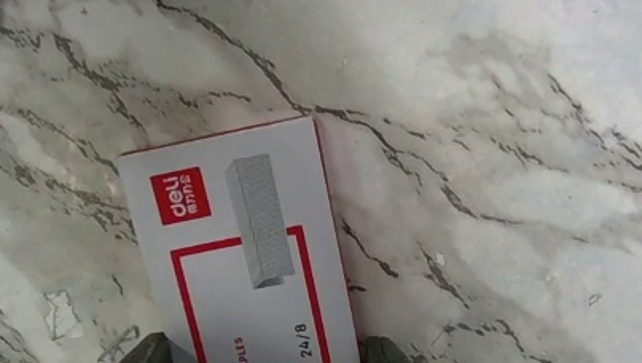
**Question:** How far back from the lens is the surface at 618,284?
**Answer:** The surface at 618,284 sits about 14.6 cm away.

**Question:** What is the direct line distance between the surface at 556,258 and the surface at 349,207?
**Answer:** Roughly 4.5 cm.

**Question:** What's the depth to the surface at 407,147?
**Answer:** Somewhere near 14.3 cm.

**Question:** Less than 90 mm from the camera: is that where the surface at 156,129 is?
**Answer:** nope

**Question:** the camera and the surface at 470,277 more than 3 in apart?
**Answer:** yep

